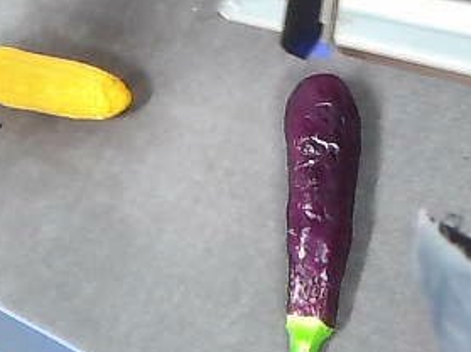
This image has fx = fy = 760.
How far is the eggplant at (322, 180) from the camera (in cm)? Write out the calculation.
Real span ≈ 15.3 cm
Opposite edges: (322, 74), (322, 341)
Span in pixels = 341 - 74 = 267 px
Distance from the camera = focal length * real span / span in pixels = 760 * 15.3 / 267 = 43.6 cm
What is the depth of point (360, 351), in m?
0.420
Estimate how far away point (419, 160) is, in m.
0.449
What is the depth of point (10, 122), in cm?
58.5
